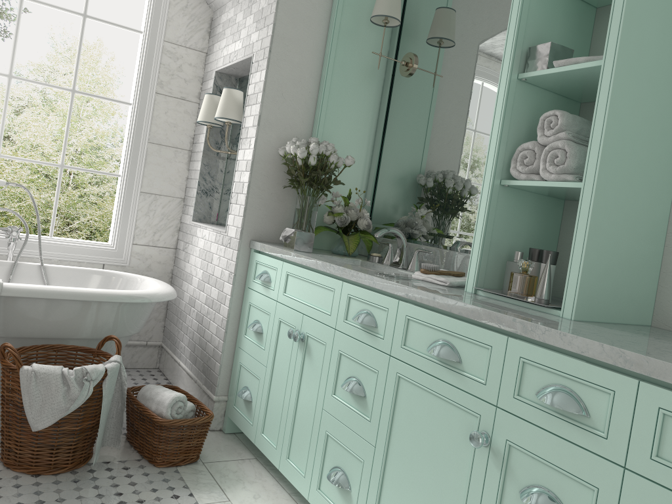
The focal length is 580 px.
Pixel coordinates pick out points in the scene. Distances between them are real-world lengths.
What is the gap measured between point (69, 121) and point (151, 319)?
153 centimetres

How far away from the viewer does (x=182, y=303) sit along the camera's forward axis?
4.12 meters

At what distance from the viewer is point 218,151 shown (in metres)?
3.99

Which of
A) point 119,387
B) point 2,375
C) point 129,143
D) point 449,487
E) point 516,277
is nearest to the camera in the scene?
point 449,487

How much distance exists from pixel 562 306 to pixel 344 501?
3.82 ft

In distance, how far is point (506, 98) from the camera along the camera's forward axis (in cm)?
224

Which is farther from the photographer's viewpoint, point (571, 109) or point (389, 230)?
point (389, 230)

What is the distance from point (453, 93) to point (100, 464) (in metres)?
2.59

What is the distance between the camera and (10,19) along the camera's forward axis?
808 centimetres

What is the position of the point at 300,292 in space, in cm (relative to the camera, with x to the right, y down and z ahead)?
(-18, 32, 285)

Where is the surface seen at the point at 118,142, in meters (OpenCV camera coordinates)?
(-3.35, -1.30, 8.95)

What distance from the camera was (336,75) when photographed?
3.54m

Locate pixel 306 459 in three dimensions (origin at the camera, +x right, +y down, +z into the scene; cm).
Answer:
(-13, 104, 260)

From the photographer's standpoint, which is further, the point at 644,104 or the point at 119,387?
the point at 119,387

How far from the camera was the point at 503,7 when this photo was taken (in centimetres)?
292

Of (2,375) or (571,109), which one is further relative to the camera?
(2,375)

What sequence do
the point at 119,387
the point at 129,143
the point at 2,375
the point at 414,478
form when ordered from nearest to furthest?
the point at 414,478 < the point at 2,375 < the point at 119,387 < the point at 129,143

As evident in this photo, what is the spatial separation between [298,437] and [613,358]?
165cm

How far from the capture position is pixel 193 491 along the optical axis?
8.79 ft

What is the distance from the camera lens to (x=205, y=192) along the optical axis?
13.8 feet

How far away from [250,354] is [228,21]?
2.33 meters

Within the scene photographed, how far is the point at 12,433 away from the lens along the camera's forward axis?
8.54ft

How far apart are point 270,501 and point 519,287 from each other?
1042cm
